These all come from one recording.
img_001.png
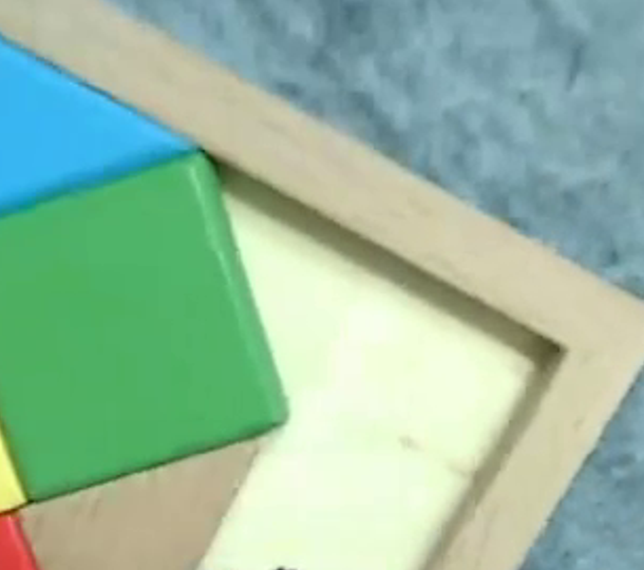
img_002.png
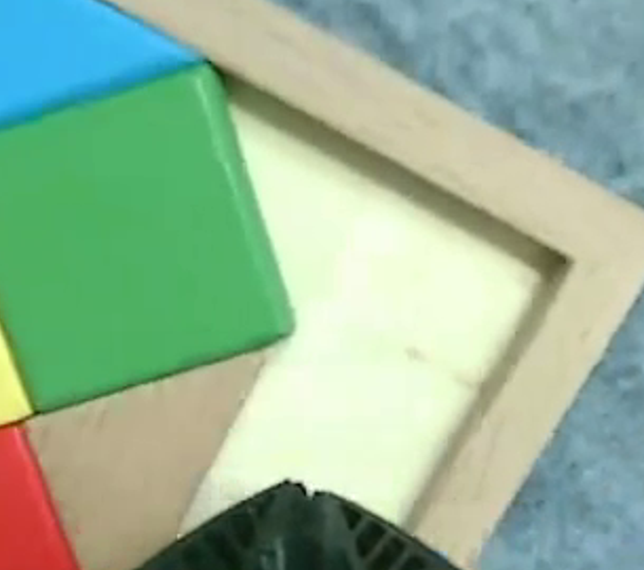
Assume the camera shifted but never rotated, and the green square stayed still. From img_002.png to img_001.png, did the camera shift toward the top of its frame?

yes

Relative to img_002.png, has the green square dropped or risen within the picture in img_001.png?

dropped

